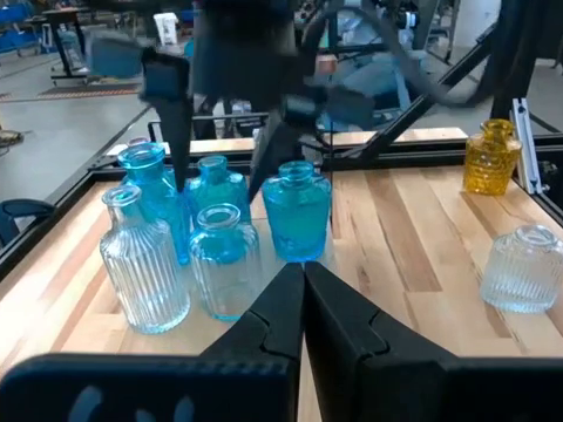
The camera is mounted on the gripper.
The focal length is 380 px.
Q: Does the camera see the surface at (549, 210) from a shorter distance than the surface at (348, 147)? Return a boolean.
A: true
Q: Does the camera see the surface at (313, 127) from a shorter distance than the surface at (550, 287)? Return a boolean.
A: true
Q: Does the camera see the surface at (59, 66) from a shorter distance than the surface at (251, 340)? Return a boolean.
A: false
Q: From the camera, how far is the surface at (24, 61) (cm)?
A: 541.8 cm
